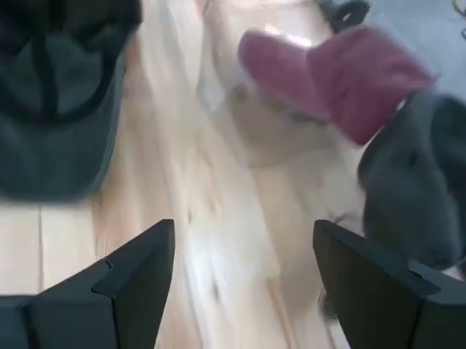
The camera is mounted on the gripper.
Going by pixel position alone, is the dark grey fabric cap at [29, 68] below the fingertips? no
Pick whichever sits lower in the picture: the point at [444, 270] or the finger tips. the point at [444, 270]
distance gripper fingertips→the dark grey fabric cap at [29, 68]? 32.5 centimetres
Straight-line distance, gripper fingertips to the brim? 26.4 centimetres
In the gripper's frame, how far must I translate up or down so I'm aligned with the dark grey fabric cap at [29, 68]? 4.7 centimetres up
